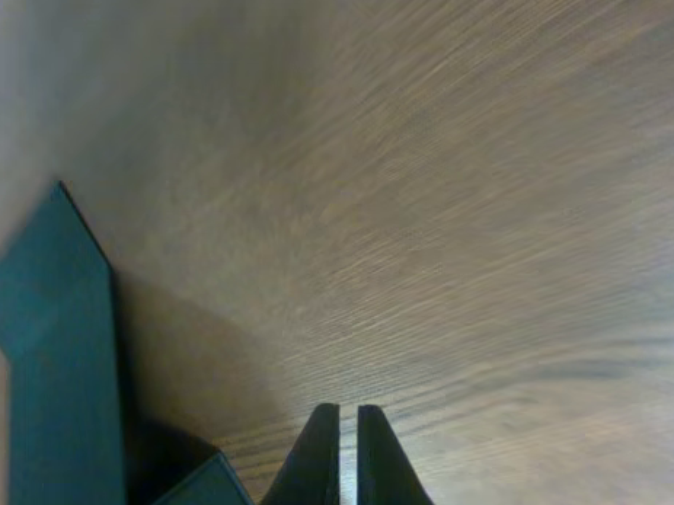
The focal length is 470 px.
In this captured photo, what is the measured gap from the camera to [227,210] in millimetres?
301

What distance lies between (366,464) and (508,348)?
192mm

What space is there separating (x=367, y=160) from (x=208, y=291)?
0.147 metres

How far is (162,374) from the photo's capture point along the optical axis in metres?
0.364

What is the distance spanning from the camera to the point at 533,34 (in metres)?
0.204

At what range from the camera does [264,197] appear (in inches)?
11.28

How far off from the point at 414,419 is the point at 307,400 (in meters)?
0.071

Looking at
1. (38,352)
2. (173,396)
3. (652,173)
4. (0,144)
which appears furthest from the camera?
(38,352)

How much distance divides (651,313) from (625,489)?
0.306 ft

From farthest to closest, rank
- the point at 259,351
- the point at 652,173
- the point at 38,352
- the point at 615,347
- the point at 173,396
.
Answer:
1. the point at 38,352
2. the point at 173,396
3. the point at 259,351
4. the point at 615,347
5. the point at 652,173

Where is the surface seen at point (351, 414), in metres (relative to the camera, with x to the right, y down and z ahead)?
(0.009, 0.100, 0.293)

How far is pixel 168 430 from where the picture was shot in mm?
376

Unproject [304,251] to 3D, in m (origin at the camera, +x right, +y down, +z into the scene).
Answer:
(-0.019, -0.001, 0.282)

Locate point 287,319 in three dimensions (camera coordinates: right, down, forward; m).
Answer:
(-0.031, 0.042, 0.299)

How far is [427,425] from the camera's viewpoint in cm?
27.1

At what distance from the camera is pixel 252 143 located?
11.10 inches

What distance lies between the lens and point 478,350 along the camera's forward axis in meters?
0.247

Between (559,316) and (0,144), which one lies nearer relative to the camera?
(559,316)

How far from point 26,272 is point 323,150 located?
0.313 meters

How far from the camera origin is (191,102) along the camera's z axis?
29.5 cm

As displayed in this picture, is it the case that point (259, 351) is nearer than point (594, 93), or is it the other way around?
point (594, 93)

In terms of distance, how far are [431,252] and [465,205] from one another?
0.030 meters

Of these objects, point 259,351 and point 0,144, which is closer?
point 259,351
